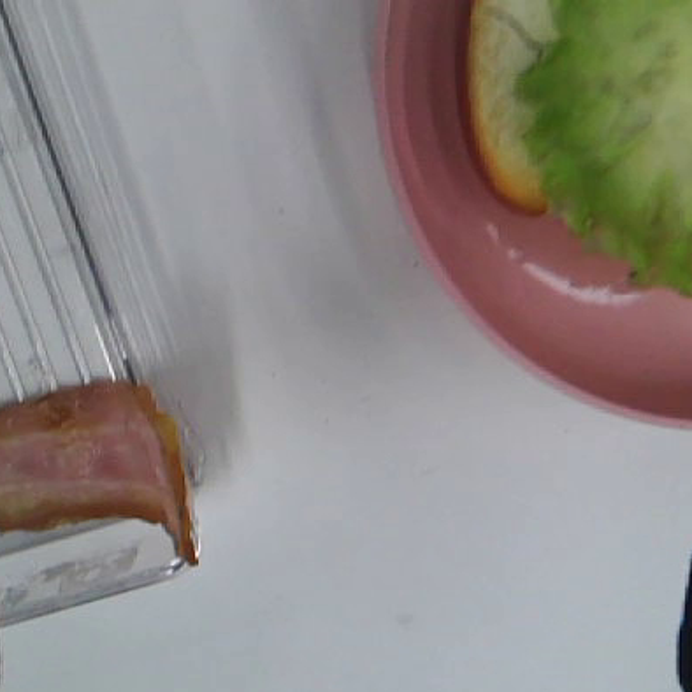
Side of the plate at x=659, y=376 with respect to the end effector: left or right?
Answer: right
Side of the bacon with respect to the end effector: left or right?
Answer: left
How far is it, along the gripper's heading, from the fingertips to the plate? Answer in inches. Roughly is fine.
Answer: 6 in
How far away along the pointing direction is the bacon from the gripper fingertips? Answer in inches. Roughly is fine.
Answer: 6 in
